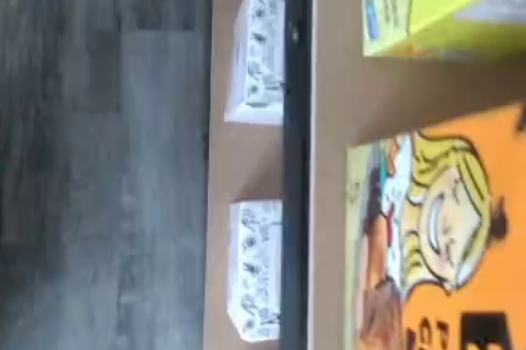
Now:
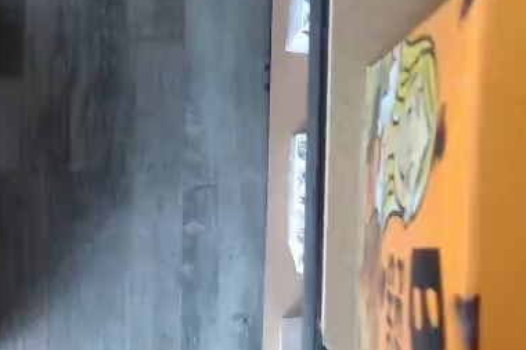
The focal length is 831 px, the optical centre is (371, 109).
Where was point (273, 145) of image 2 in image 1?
[212, 214]
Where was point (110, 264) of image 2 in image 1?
[42, 340]
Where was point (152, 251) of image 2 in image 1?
[87, 324]
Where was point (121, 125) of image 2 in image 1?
[55, 196]
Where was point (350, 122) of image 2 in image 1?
[334, 198]
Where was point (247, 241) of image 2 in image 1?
[183, 311]
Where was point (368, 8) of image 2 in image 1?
[348, 98]
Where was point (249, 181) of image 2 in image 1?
[186, 250]
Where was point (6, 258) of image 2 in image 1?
out of view
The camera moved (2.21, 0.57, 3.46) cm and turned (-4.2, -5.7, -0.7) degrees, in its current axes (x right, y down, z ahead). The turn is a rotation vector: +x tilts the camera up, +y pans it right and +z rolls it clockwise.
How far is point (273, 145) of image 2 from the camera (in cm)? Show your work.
In image 1: (212, 214)
Lens distortion: small
With the camera's turn undone = (212, 214) rotated by (4.2, 5.7, 0.7) degrees = (296, 150)
Disparity in x = 296 - 273 = 23 px
Pixels from centre = 296 - 371 = -75 px
Depth = (focal length * move right - pixels from centre * move ahead) / disparity = (831 * 2.21 - (-75) * 3.46) / 23 = (1836.51 - (-259.5)) / 23 = 2096.01 / 23 = 91.1 cm
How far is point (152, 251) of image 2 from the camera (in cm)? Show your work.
In image 1: (87, 324)
Lens distortion: small
With the camera's turn undone = (87, 324) rotated by (4.2, 5.7, 0.7) degrees = (178, 252)
Disparity in x = 178 - 152 = 26 px
Pixels from centre = 178 - 371 = -193 px
Depth = (focal length * move right - pixels from centre * move ahead) / disparity = (831 * 2.21 - (-193) * 3.46) / 26 = (1836.51 - (-667.78)) / 26 = 2504.29 / 26 = 96.3 cm
